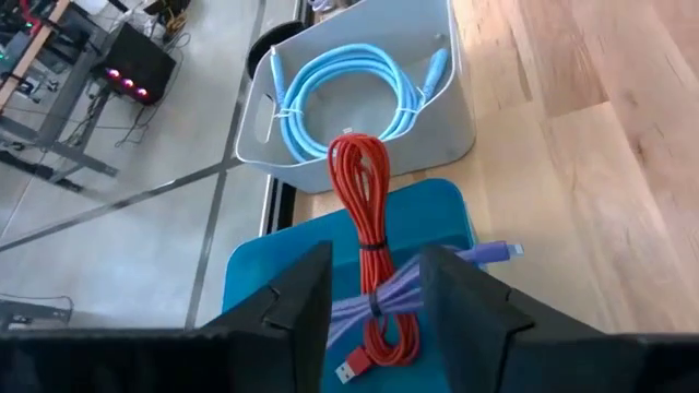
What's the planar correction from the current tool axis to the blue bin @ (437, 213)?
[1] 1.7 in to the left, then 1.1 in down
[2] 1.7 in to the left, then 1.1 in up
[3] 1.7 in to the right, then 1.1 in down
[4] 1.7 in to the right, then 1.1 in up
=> 3
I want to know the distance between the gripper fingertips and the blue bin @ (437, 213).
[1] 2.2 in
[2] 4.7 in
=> 2
